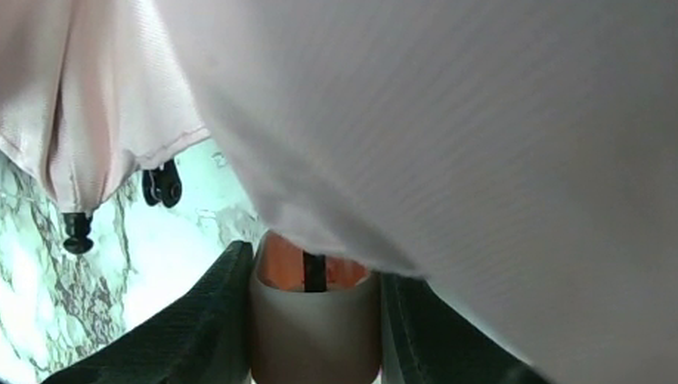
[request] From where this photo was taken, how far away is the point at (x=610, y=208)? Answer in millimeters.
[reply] Its depth is about 143mm.
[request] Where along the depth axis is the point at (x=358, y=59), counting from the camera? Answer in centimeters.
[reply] About 14.8cm.
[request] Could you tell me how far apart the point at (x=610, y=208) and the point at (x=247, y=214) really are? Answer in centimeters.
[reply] Straight line: 9.5cm.
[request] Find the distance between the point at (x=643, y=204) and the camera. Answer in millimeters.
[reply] Close to 140mm.
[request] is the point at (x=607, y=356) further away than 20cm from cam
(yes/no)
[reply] No.
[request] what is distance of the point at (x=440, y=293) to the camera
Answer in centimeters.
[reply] It's roughly 16.4cm from the lens.
